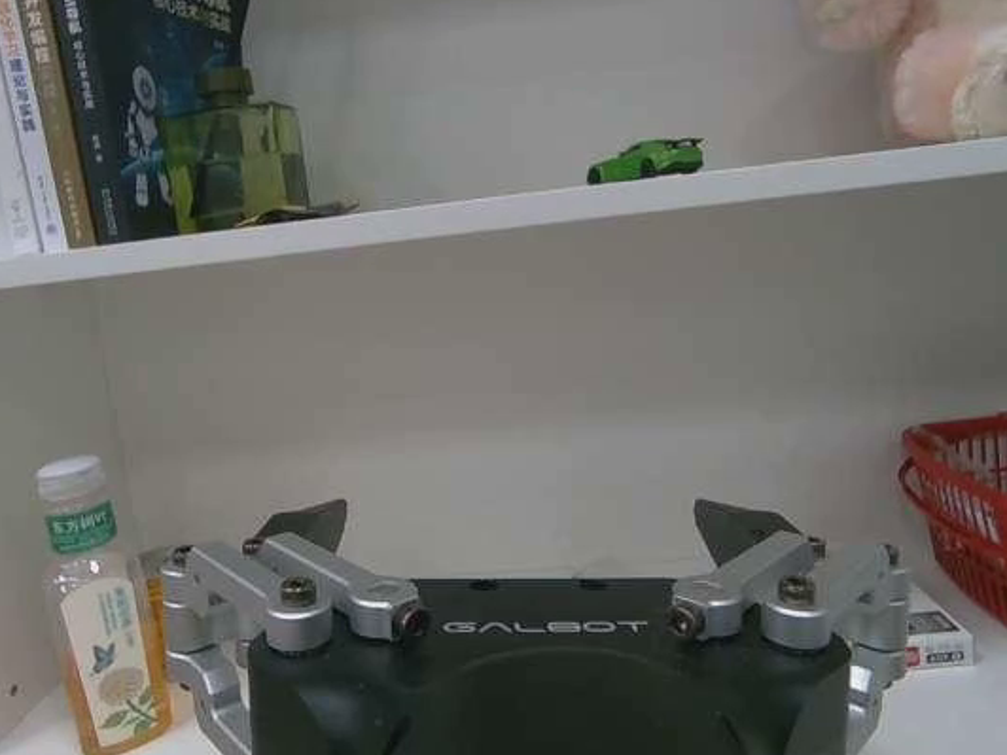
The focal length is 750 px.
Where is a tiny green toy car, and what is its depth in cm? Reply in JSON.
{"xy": [648, 159], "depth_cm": 45.0}
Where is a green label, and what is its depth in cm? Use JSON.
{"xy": [82, 528], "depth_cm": 49.7}
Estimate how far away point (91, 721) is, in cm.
50.0
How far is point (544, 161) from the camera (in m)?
0.64
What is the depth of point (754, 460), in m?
0.67
